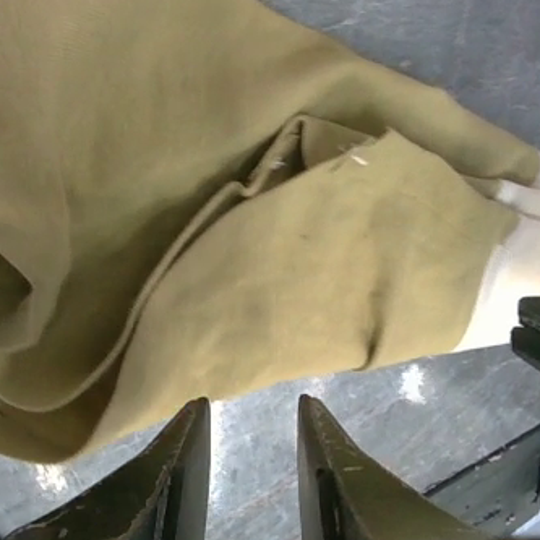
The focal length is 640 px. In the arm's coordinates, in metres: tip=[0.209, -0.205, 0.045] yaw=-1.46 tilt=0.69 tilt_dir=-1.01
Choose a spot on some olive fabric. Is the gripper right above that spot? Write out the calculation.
Olive fabric: at (146, 197)
Where the gripper would land: (197, 361)
Gap right in the image ~ -0.007 m
Gap up in the image ~ 0.046 m
Image right, in the arm's axes = (cos(yaw), sin(yaw)) = (cos(-1.46), sin(-1.46)) = (0.111, -0.994)
Image up, in the arm's axes = (-sin(yaw), cos(yaw)) = (0.994, 0.111)
Move = gap right * image right + gap up * image up = -0.007 * (0.111, -0.994) + 0.046 * (0.994, 0.111) = (0.045, 0.012) m
Goal = tip + move = (0.209, -0.205) + (0.045, 0.012) = (0.254, -0.193) m
Distance to move = sqrt(0.045**2 + 0.012**2) = 0.047 m
Lined up (within 0.02 m)? 0.047 >= 0.02, so no
